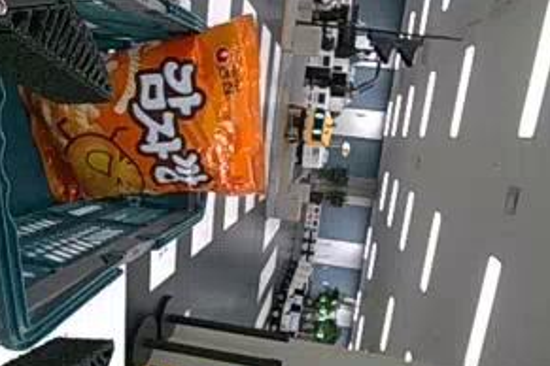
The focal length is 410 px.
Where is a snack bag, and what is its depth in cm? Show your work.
Location: (171, 140)
Endpoints: (30, 117), (257, 105)
Size in the image = √((257 − 30)² + (117 − 105)²) = 227 px
True size ≈ 21.2 cm
Depth = focal length × true size / size in the image = 410 × 21.2 / 227 = 38.3 cm
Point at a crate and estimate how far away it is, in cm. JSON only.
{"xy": [0, 283], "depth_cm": 18.7}
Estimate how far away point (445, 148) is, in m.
6.303
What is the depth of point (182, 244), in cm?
304.9
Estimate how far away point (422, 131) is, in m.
8.089
